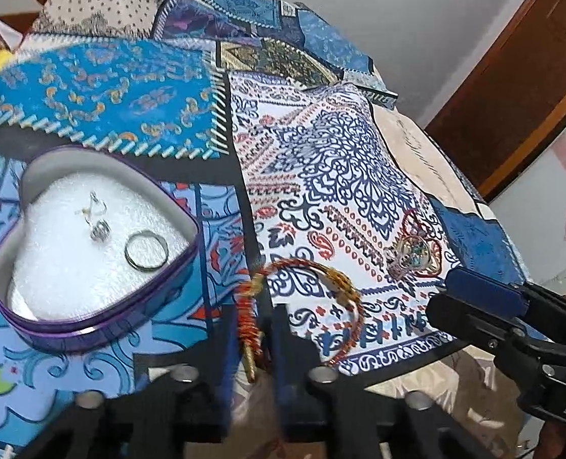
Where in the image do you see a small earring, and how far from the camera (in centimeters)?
(98, 227), 12.9 centimeters

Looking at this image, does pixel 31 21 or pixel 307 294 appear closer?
pixel 307 294

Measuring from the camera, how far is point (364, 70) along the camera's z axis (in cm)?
68.2

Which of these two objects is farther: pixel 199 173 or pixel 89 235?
pixel 199 173

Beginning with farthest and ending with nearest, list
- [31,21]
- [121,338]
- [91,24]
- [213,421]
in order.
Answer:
[31,21] > [91,24] > [121,338] > [213,421]

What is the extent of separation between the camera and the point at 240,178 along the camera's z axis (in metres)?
0.219

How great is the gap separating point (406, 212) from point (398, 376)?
0.131 metres

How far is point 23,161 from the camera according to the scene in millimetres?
141

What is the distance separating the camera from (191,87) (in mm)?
254

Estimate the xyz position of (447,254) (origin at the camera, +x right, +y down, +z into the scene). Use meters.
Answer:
(0.129, 0.018, 0.218)

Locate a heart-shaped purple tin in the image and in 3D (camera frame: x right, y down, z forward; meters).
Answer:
[17,310], at (-0.106, 0.033, 0.088)

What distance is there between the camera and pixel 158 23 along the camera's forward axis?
0.438 m

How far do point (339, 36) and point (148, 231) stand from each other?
781 mm

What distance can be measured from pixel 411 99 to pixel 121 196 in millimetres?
2269

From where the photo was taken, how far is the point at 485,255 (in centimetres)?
24.9

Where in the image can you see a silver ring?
(146, 251)

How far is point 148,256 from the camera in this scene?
0.435 feet

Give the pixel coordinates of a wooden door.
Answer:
(534, 63)

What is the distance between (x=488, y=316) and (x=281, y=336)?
9.6cm

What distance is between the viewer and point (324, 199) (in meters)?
0.183

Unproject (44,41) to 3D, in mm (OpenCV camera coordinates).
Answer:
(-367, -306, 315)
